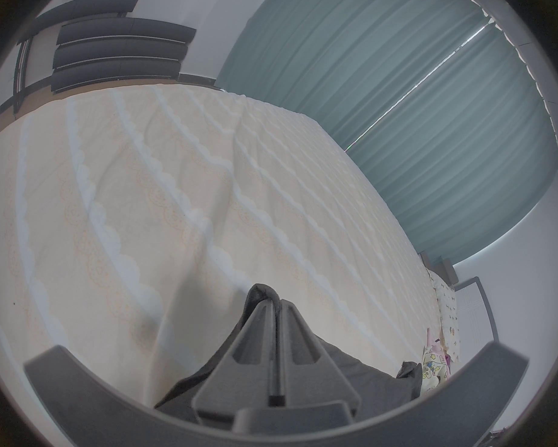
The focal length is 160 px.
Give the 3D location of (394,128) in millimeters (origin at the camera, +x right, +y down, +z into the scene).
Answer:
(913, -749, 953)

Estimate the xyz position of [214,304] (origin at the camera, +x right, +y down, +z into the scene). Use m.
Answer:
(-0.052, 0.066, 0.113)

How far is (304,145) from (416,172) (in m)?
1.214

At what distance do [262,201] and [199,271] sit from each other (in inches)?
4.85

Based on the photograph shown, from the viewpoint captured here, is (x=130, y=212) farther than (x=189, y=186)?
No

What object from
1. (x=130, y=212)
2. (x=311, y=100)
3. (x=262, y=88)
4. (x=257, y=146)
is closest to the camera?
(x=130, y=212)

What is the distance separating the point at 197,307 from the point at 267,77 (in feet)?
6.128

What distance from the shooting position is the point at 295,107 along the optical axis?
125.2 cm

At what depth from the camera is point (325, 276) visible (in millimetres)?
209

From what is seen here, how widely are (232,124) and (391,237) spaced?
0.708m

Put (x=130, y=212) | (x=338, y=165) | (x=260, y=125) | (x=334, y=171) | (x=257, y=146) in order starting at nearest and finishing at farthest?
1. (x=130, y=212)
2. (x=257, y=146)
3. (x=260, y=125)
4. (x=334, y=171)
5. (x=338, y=165)

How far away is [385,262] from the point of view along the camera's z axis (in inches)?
15.47

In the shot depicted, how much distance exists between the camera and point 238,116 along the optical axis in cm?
30.7

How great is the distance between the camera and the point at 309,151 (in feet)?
1.504

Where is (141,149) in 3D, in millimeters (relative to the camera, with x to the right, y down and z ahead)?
(-161, -87, 135)

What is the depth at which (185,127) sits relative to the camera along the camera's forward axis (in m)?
0.196

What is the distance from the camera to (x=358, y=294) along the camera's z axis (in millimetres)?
238

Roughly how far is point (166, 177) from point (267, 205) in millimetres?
128

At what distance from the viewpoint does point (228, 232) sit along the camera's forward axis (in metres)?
0.155

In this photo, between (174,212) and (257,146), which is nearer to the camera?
(174,212)

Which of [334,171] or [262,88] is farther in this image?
[262,88]

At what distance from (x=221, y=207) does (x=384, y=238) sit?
1.805 ft

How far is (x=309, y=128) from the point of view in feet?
2.249
